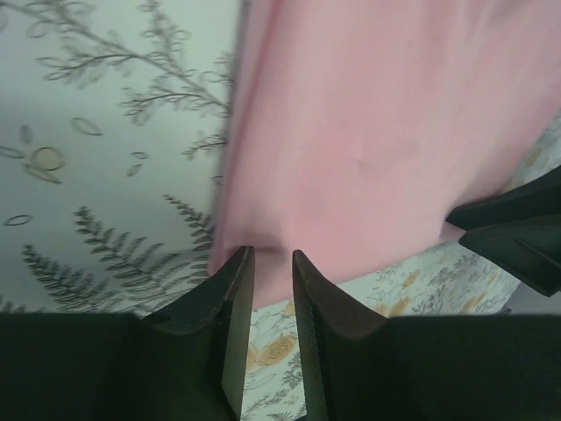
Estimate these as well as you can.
**Tell me how far into the scene the pink hem near <377, 123> sits, measured from the camera.**
16.8 cm or so.

**Pick the nearer of pixel <489, 38> and pixel <78, 358>.**
The closer one is pixel <78, 358>.

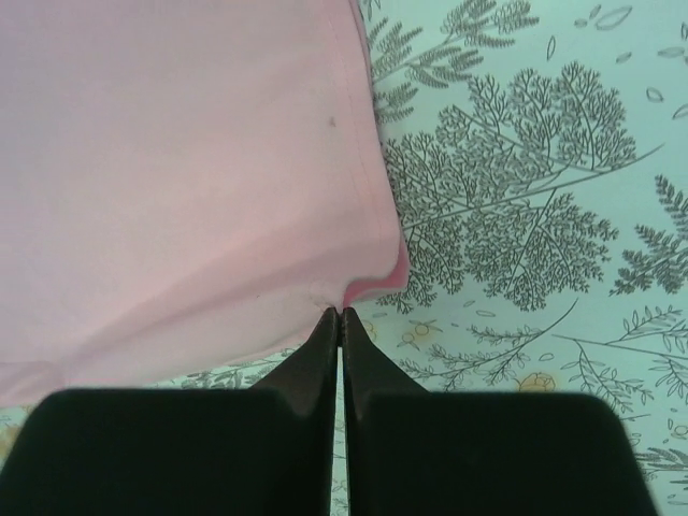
**Tell me how far into the scene the shirt near <172, 183> sits, measured from the camera.**
21.2 cm or so.

**Pick the nearer of pixel <0, 346> and pixel <187, 99>.**
The closer one is pixel <187, 99>.

